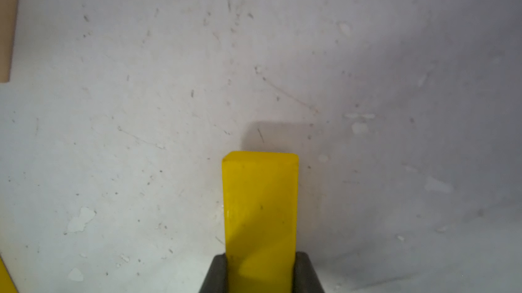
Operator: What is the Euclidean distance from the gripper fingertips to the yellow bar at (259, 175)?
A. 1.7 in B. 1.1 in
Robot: A
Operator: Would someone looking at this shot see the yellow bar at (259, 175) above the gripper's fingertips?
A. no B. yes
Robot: B
